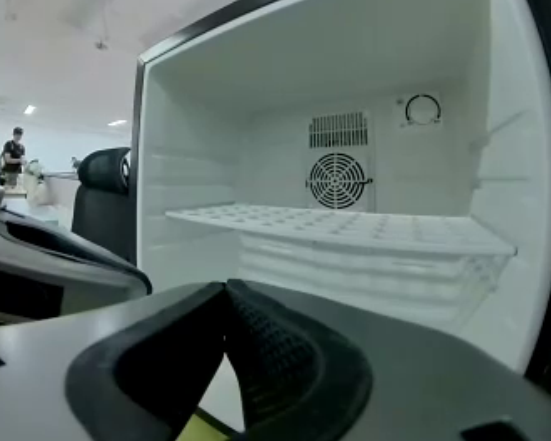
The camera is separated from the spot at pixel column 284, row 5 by 157 mm.
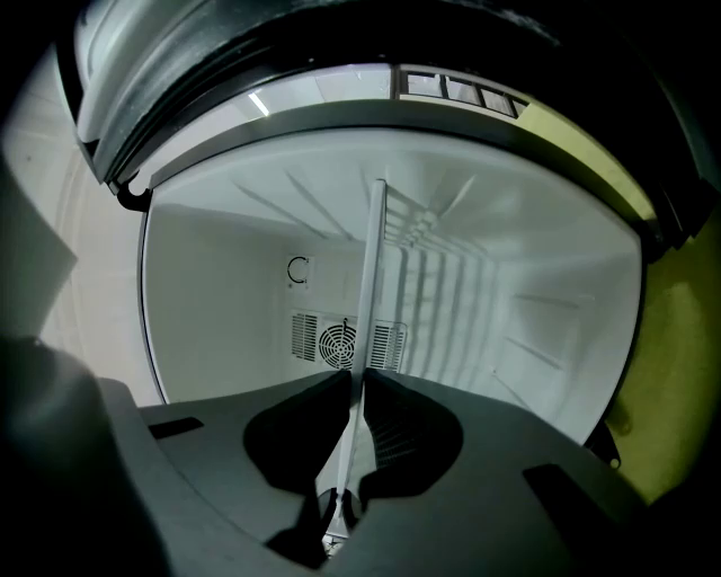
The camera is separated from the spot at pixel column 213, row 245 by 157 mm.
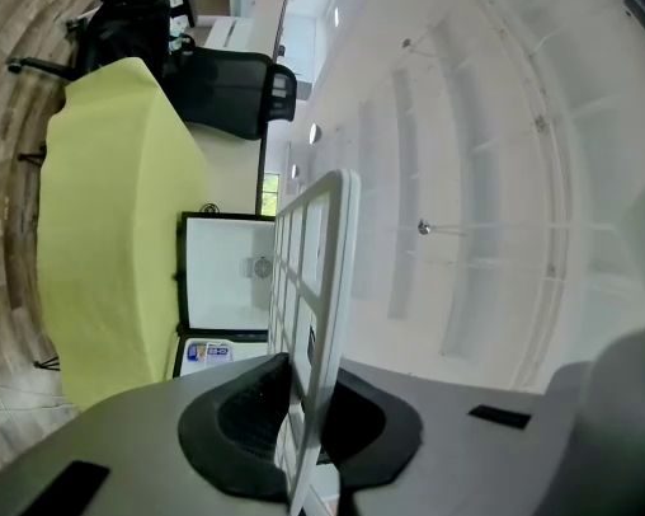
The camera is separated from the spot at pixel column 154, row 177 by 350 mm.
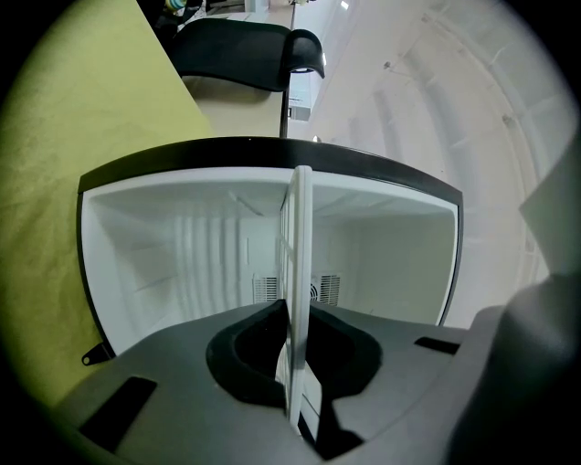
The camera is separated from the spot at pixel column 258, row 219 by 278 mm.
